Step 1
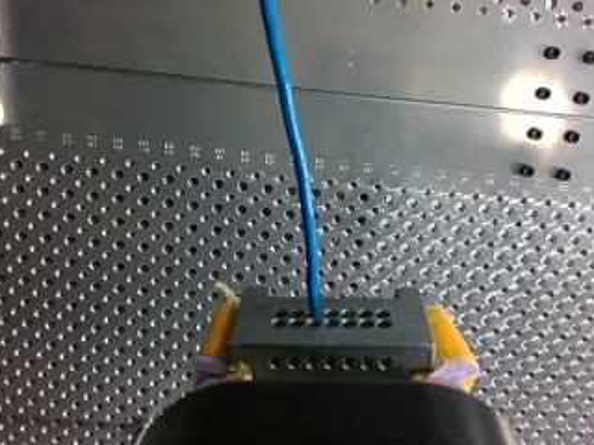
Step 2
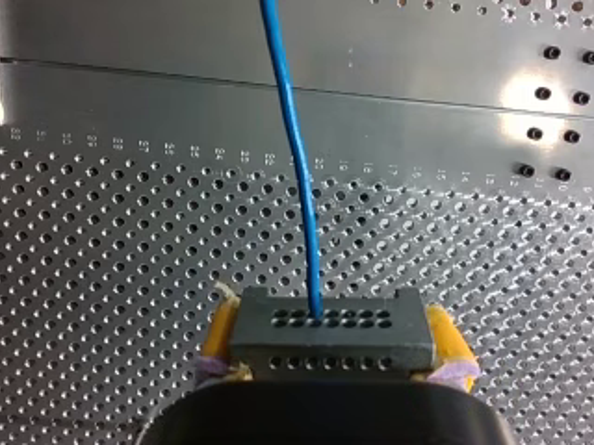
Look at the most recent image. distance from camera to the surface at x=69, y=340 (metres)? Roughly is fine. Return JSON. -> {"answer_m": 0.50}
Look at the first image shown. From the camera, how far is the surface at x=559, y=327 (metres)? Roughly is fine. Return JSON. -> {"answer_m": 0.48}
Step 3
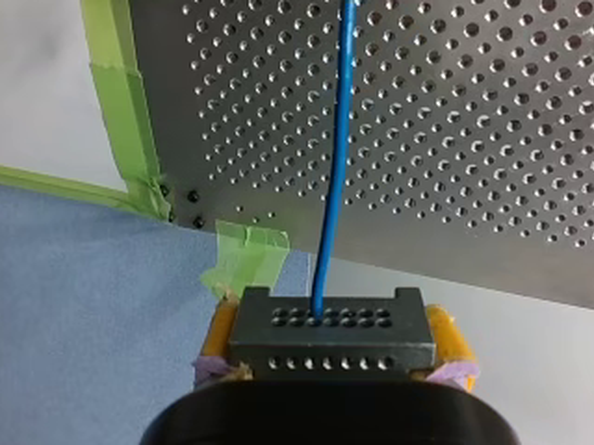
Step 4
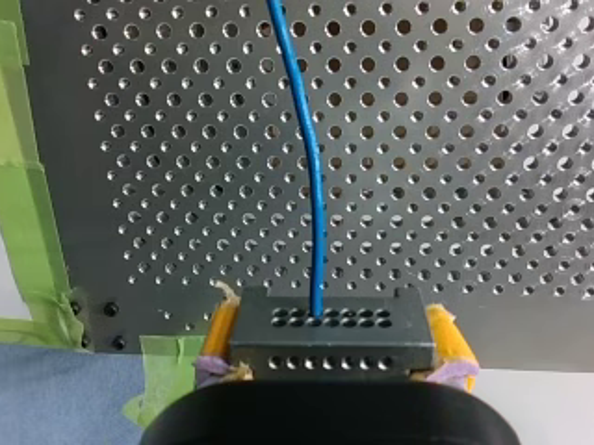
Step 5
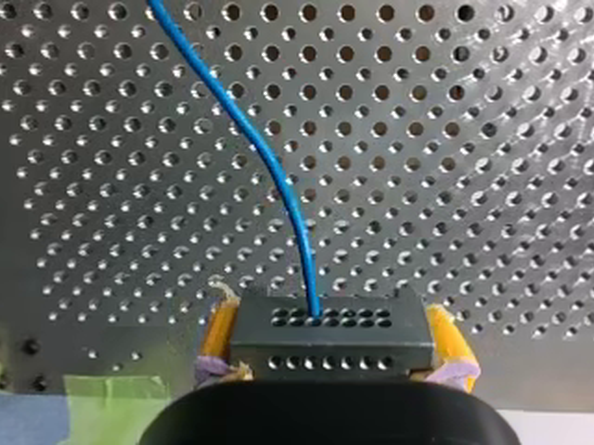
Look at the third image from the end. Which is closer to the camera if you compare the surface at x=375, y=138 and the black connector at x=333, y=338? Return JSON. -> {"answer": "black connector at x=333, y=338"}
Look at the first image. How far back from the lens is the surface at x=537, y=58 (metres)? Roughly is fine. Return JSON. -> {"answer_m": 0.42}
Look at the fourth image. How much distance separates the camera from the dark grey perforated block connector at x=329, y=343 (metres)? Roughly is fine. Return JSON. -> {"answer_m": 0.11}
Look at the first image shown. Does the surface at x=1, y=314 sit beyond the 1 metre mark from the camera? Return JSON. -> {"answer": false}
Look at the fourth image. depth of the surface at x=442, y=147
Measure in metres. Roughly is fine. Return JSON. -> {"answer_m": 0.34}
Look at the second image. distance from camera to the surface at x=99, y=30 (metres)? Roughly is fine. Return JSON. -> {"answer_m": 0.43}
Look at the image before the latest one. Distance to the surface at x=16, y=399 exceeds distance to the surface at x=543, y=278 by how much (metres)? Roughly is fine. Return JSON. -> {"answer_m": 0.15}
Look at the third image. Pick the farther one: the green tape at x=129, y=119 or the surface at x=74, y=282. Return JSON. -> {"answer": "surface at x=74, y=282"}
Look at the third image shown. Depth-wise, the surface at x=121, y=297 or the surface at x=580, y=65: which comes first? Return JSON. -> {"answer": "surface at x=580, y=65"}
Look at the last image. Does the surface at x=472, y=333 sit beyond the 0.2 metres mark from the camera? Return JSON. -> {"answer": true}
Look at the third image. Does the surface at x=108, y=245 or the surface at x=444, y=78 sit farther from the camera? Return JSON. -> {"answer": "surface at x=108, y=245"}
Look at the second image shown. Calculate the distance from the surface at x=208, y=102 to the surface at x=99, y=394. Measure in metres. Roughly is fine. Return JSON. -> {"answer_m": 0.28}
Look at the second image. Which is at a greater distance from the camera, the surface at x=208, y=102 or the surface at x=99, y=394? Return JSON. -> {"answer": "surface at x=99, y=394"}
